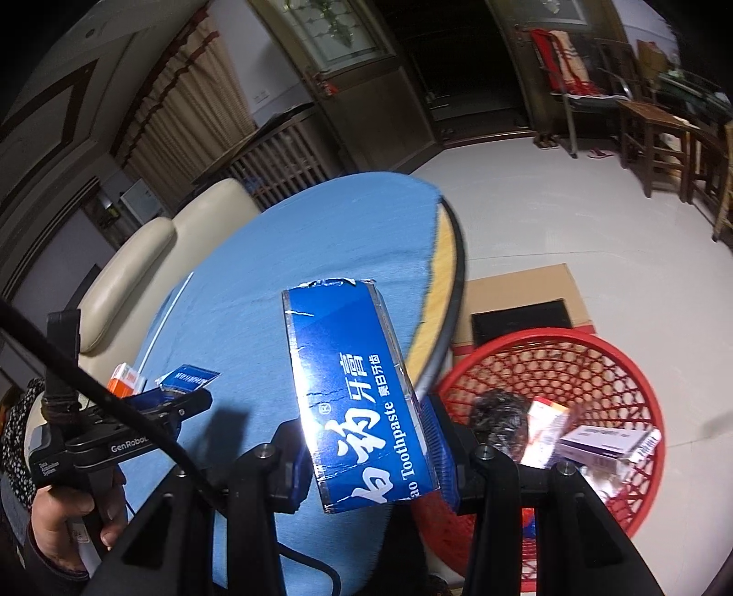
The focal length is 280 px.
- How much extra distance from the camera does point (270, 264) have compared with point (392, 468)? Answer in a sentence.
- The difference in camera distance, point (270, 264) minus point (392, 468), is 40 centimeters.
- Can you estimate how far point (392, 468) is from the round counter near (451, 257)? Answer in a sentence.
- The round counter near (451, 257) and point (392, 468) sit about 25 centimeters from each other.
- Tell which is farther away: the round counter near (451, 257) or point (182, 283). Answer in a sentence.
- From the camera's viewpoint, the farther of the round counter near (451, 257) and point (182, 283) is point (182, 283).
- does point (362, 241) sit closer to the lens than point (536, 152) does
Answer yes or no.
- Yes
- I'd like the distance from the camera to point (179, 178). Answer in a sentence.
- From the viewpoint of this photo, point (179, 178) is 282 centimeters away.
- At what distance from the camera does point (165, 164) appear? Answer in a sentence.
- The z-distance from the camera to point (165, 164) is 262 centimeters.
- If I drew a straight line from point (536, 152) to point (270, 264), how long would it be? Answer in a sentence.
- Point (270, 264) lies at a distance from point (536, 152) of about 206 centimeters.
